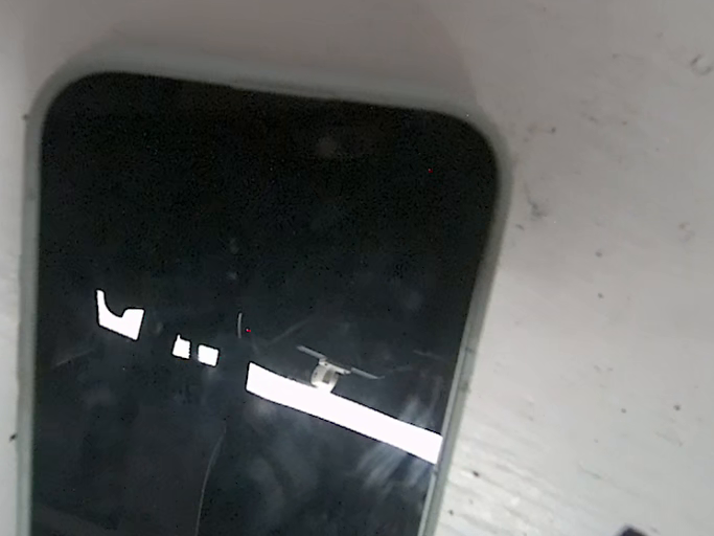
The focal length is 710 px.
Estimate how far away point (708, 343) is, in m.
0.127
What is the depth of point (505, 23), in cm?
11.1
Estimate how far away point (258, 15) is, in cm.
11.1
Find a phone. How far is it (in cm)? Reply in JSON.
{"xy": [262, 233], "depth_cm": 12.0}
